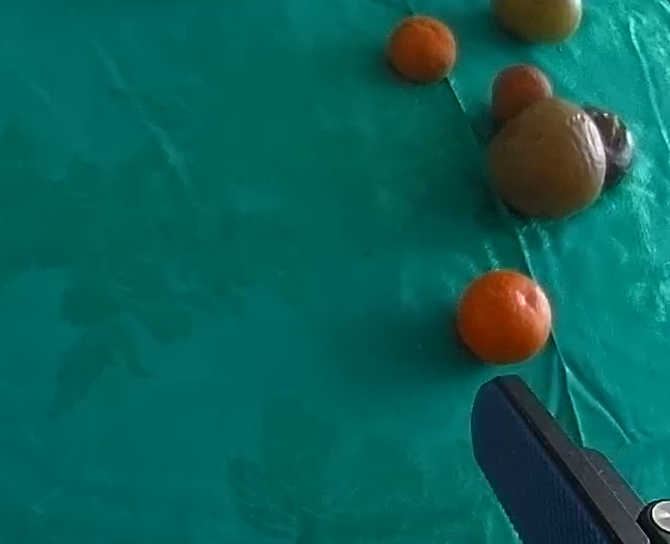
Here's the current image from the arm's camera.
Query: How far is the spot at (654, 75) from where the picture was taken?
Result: Roughly 347 millimeters from the viewpoint.
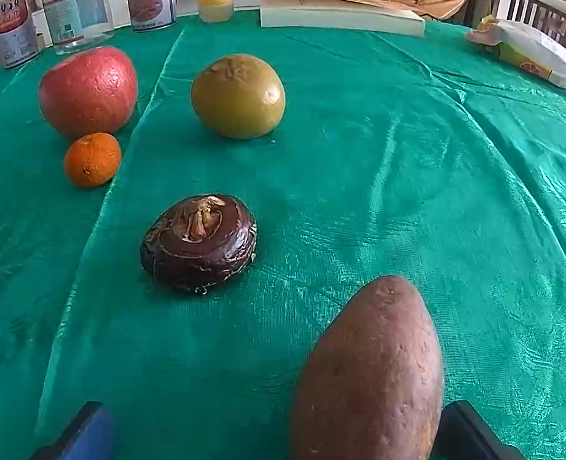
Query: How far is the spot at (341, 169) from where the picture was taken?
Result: Roughly 197 millimeters from the viewpoint.
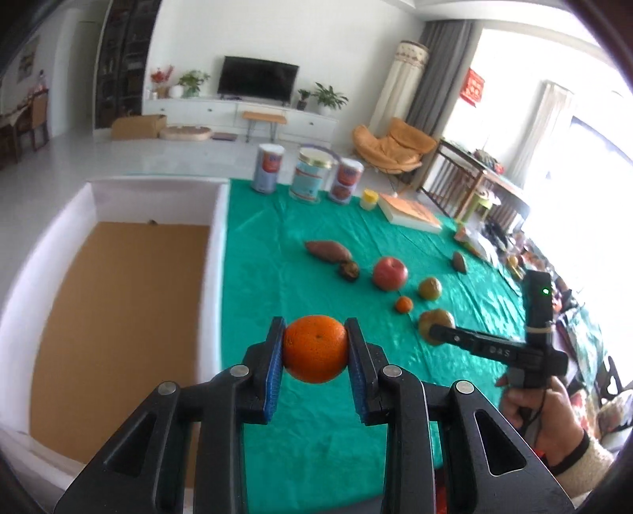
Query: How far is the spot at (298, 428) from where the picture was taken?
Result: Roughly 240 millimeters from the viewpoint.
